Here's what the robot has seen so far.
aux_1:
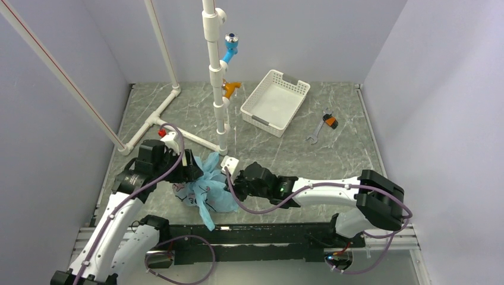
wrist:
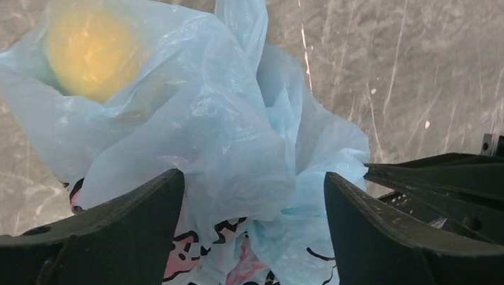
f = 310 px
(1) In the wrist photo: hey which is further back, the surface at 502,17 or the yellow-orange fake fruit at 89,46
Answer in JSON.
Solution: {"value": "surface at 502,17"}
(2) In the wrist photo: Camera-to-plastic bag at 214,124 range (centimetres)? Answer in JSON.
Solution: {"value_cm": 15}
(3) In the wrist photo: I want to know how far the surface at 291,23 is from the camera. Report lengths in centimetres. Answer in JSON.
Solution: {"value_cm": 30}
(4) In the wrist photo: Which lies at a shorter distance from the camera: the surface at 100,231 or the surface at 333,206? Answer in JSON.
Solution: {"value": "surface at 100,231"}
